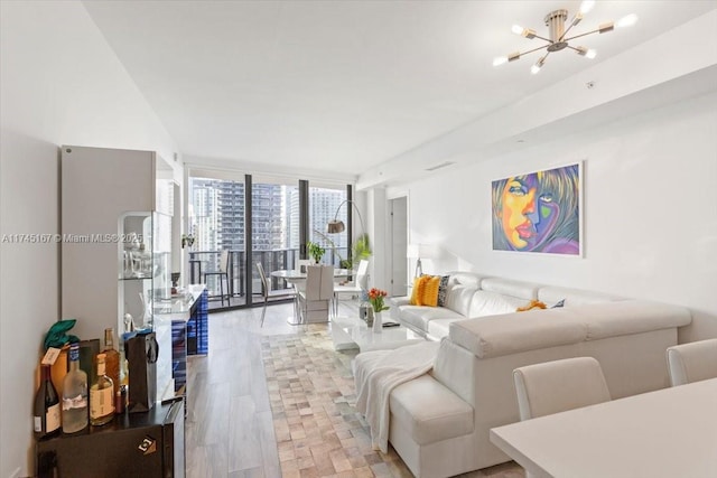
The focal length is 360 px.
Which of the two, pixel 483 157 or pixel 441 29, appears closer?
pixel 441 29

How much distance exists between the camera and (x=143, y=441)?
1476 millimetres

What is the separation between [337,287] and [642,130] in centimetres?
489

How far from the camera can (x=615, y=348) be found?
2.39 meters

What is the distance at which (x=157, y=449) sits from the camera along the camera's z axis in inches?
58.6

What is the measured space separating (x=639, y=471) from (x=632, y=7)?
251 cm

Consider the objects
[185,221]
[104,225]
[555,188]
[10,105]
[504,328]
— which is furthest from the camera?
[185,221]

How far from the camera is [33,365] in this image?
4.87 feet

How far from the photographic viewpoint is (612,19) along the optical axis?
90.3 inches

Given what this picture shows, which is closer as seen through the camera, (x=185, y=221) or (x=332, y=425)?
(x=332, y=425)

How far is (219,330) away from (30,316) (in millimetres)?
3981

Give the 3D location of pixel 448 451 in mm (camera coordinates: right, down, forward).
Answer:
(505, 1192, 2014)

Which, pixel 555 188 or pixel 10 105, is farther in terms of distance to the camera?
pixel 555 188

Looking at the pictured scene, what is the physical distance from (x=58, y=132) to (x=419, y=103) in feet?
9.95

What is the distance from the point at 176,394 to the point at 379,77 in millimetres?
3101

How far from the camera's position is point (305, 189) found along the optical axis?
740 centimetres

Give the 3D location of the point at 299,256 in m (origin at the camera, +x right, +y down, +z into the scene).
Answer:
(-1.21, 0.37, 7.41)

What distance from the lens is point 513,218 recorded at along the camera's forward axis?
14.8 feet

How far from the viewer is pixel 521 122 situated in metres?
3.61

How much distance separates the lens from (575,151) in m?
3.77

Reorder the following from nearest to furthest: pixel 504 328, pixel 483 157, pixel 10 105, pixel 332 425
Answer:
pixel 10 105
pixel 504 328
pixel 332 425
pixel 483 157

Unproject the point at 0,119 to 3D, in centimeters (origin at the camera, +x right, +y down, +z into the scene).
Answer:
(-130, -43, 130)

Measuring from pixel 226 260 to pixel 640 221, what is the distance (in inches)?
243
